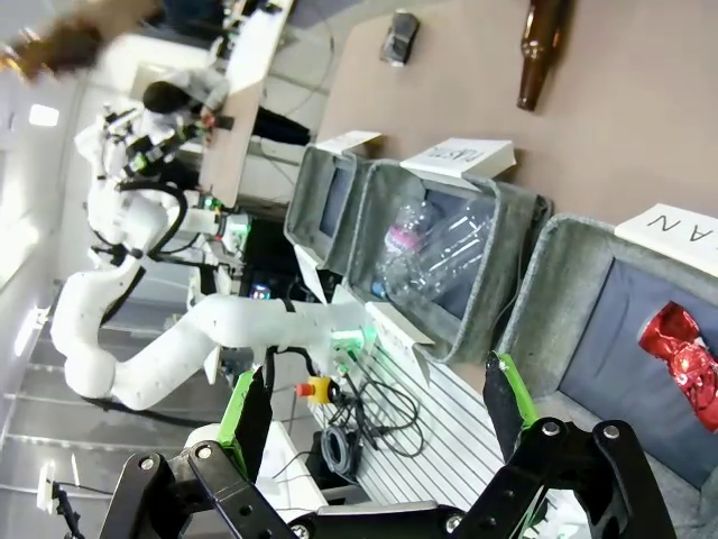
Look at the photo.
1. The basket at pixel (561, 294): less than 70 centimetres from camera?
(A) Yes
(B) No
(A) Yes
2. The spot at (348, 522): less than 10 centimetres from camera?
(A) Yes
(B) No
(A) Yes
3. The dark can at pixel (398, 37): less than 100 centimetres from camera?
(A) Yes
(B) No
(A) Yes
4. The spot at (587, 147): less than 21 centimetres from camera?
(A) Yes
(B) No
(B) No
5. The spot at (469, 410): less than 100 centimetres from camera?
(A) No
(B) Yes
(B) Yes
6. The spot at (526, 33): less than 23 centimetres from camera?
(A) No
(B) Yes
(A) No
